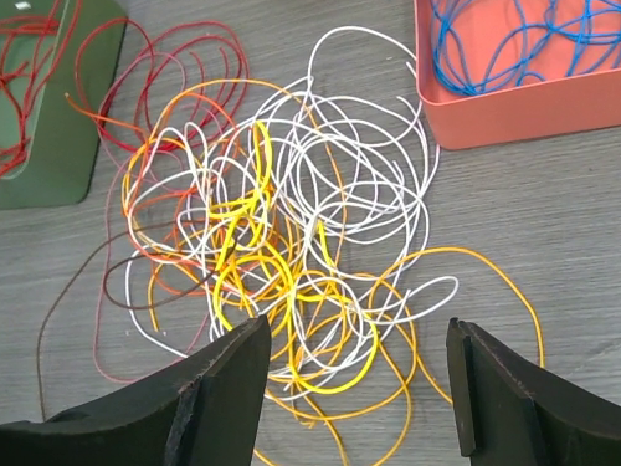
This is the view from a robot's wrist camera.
the green tray @ 52,178 ahead of fingertips along the tool axis: 22.4 cm
fingertip-to-green tray @ 52,178 lateral offset: 25.0 cm to the left
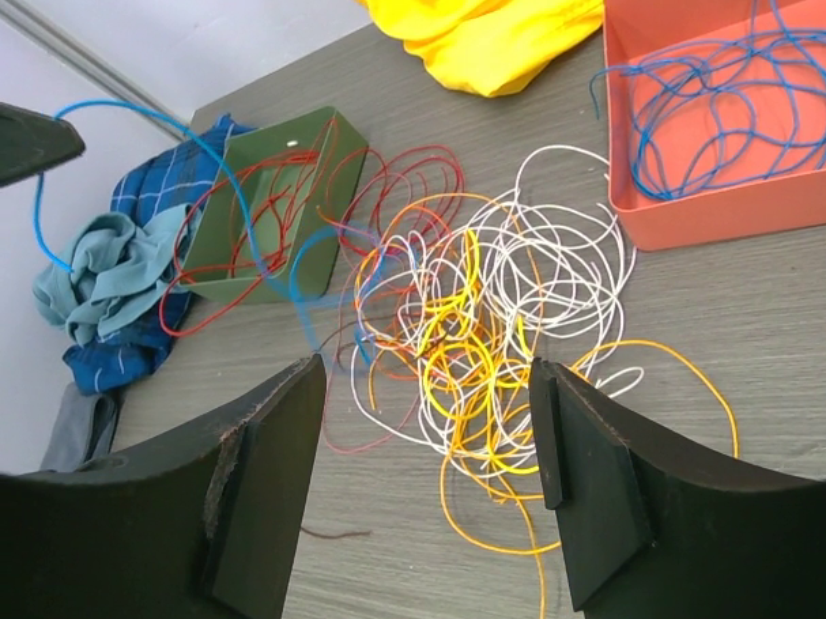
the orange tray @ 648,19 ahead of fingertips along the tool axis: 36.5 cm
fingertip-to-orange tray @ 648,19 lateral offset: 16.8 cm to the right
